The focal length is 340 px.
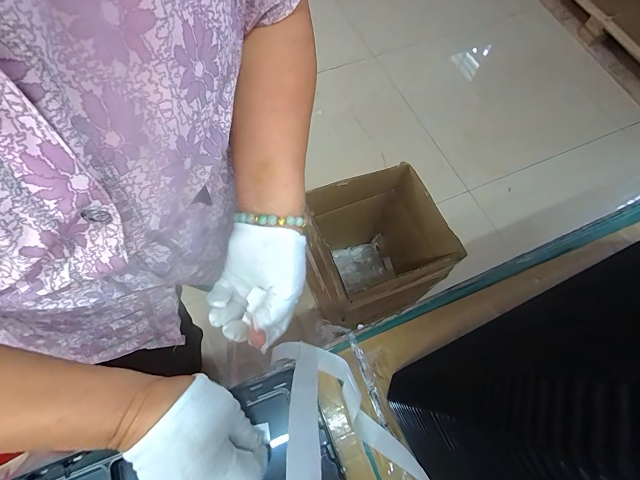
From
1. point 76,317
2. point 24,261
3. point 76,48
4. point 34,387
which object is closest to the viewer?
point 76,48

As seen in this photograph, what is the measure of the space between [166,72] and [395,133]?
1336mm

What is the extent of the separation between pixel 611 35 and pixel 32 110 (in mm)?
2083

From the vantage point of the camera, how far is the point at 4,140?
0.141m

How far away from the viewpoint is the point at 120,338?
1.297 ft

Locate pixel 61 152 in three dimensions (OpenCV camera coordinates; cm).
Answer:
(-11.9, -4.0, 15.5)

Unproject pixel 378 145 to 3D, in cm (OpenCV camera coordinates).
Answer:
(23.7, -38.2, 136.6)

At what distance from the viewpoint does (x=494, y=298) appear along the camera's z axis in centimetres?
37.3

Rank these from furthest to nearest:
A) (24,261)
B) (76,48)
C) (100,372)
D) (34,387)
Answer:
(100,372) > (34,387) > (24,261) > (76,48)

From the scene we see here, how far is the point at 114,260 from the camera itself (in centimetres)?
21.0

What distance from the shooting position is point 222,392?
287 millimetres

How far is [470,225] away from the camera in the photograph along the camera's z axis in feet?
4.045

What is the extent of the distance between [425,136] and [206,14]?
1.329 m

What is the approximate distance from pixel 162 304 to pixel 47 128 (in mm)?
244

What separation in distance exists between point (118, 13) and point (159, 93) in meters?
0.036

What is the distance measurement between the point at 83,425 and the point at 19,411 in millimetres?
39

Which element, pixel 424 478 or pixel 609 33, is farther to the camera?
pixel 609 33

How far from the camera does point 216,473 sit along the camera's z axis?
0.808 ft

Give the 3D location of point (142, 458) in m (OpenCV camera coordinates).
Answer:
(-0.135, 0.166, 0.255)

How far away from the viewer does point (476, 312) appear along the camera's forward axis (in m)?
0.366

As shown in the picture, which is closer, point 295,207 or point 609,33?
point 295,207

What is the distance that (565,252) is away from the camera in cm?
40.1

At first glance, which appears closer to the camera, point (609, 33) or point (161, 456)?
point (161, 456)
